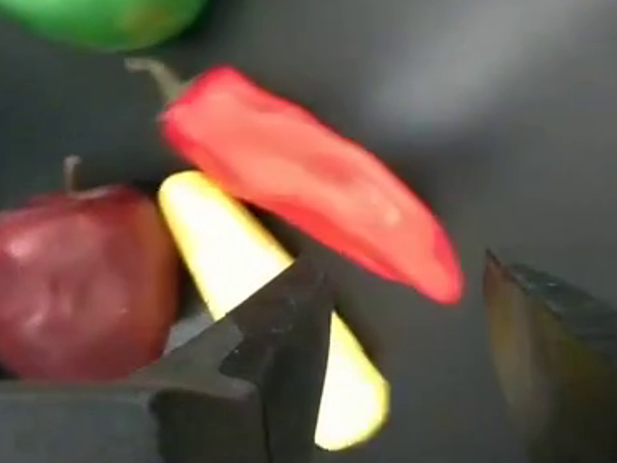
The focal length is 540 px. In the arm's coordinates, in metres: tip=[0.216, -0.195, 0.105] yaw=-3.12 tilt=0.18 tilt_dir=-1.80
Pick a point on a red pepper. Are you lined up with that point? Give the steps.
Red pepper: at (257, 143)
Spot straight below the gripper: (379, 187)
Offset right in the image ~ -0.043 m
Offset up in the image ~ 0.016 m
Image right, in the arm's axes = (cos(yaw), sin(yaw)) = (cos(-3.12), sin(-3.12)) = (-1.000, -0.022)
Image up, in the arm's axes = (-sin(yaw), cos(yaw)) = (0.022, -1.000)
Move = offset right * image right + offset up * image up = -0.043 * (-1.000, -0.022) + 0.016 * (0.022, -1.000) = (0.043, -0.015) m
Goal = tip + move = (0.216, -0.195) + (0.043, -0.015) = (0.259, -0.210) m
Length of the move = sqrt(0.043**2 + (-0.015)**2) = 0.046 m
Lined up (within 0.02 m)? 0.046 >= 0.02, so no
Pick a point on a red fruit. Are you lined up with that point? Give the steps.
Red fruit: at (68, 264)
Spot straight below the gripper: (379, 187)
Offset right in the image ~ -0.098 m
Offset up in the image ~ -0.018 m
Image right, in the arm's axes = (cos(yaw), sin(yaw)) = (cos(-3.12), sin(-3.12)) = (-1.000, -0.022)
Image up, in the arm's axes = (-sin(yaw), cos(yaw)) = (0.022, -1.000)
Move = offset right * image right + offset up * image up = -0.098 * (-1.000, -0.022) + (-0.018) * (0.022, -1.000) = (0.098, 0.020) m
Goal = tip + move = (0.216, -0.195) + (0.098, 0.020) = (0.314, -0.175) m
Length of the move = sqrt(0.098**2 + 0.020**2) = 0.100 m
Lined up (within 0.02 m)? 0.100 >= 0.02, so no
